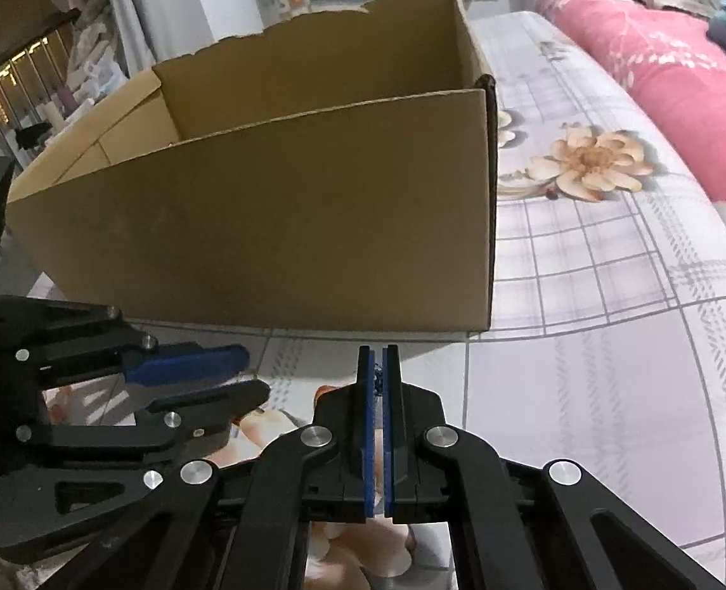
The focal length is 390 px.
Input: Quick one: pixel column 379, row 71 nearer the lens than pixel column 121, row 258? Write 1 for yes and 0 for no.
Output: 0
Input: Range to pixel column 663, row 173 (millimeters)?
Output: 175 mm
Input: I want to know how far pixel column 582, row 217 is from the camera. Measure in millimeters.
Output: 186 mm
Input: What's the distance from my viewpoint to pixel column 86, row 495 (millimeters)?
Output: 87 mm
